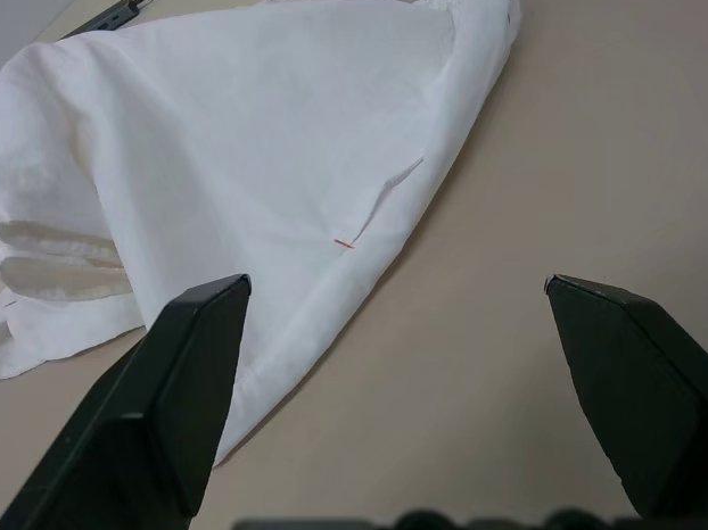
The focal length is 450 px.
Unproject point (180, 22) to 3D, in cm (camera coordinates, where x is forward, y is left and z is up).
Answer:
(28.6, 11.1, 15.5)

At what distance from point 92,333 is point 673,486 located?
11.20 inches

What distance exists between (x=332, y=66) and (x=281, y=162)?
0.208ft

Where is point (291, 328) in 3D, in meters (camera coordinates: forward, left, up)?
(0.204, 0.028, -0.028)

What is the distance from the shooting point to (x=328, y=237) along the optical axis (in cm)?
22.5

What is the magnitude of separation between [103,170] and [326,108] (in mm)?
130

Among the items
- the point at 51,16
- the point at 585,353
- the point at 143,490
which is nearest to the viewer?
the point at 143,490

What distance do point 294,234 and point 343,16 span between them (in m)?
0.13

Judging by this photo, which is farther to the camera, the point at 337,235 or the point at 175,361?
the point at 337,235

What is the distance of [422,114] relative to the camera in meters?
0.24

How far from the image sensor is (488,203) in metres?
0.21

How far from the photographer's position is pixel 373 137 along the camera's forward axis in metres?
0.24

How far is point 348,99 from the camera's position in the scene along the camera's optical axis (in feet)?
0.84

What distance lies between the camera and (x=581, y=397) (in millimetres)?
90

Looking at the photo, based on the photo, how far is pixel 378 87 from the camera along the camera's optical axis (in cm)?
25.5

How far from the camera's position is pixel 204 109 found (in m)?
0.28

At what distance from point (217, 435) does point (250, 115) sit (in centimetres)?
22.6

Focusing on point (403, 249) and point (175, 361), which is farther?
point (403, 249)

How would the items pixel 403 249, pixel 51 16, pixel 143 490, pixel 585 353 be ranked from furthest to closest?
pixel 51 16
pixel 403 249
pixel 585 353
pixel 143 490

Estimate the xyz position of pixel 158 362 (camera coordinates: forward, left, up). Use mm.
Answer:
(64, 28, -14)

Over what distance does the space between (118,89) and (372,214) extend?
17.9 cm

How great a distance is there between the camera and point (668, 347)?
0.07 meters

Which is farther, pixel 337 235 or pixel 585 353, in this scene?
pixel 337 235
